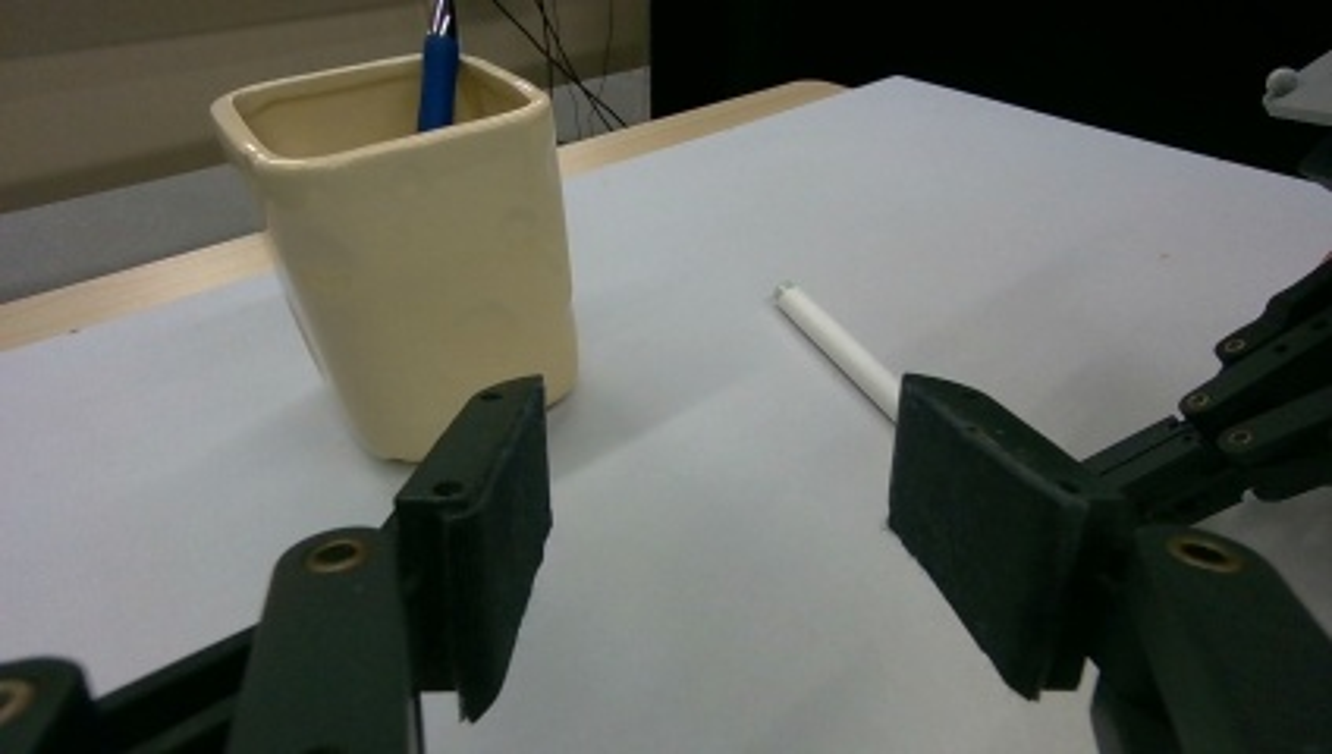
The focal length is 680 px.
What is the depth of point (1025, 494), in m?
0.073
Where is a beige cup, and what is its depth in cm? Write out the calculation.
Position in the image: (419, 240)
Opposite edges: (288, 291), (557, 178)
Size in pixels = √((557 − 288)² + (291 − 178)²) = 292 px
Actual size ≈ 8.2 cm
Distance from the camera = focal length × actual size ÷ size in pixels = 680 × 8.2 ÷ 292 = 19.1 cm
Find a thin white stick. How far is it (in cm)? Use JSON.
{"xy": [874, 381], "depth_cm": 25.9}
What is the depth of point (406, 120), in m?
0.238
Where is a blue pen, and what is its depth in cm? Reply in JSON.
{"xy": [441, 36], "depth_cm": 22.5}
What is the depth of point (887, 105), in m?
0.537
